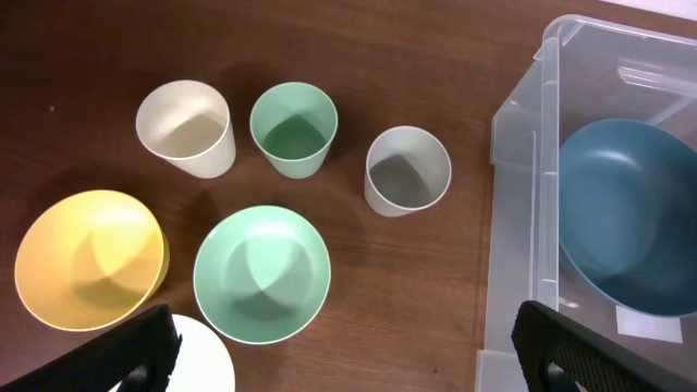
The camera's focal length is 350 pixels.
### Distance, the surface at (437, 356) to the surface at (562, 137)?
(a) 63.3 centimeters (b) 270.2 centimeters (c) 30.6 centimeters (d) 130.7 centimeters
c

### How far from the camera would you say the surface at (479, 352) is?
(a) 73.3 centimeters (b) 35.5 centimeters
b

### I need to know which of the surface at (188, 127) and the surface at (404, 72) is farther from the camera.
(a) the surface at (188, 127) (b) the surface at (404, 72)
b

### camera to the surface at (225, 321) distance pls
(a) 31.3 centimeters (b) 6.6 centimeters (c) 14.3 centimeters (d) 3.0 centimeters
a

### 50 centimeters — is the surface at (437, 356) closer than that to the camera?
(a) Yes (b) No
a

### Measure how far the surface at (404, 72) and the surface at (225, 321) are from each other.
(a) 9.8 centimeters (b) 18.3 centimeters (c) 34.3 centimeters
c

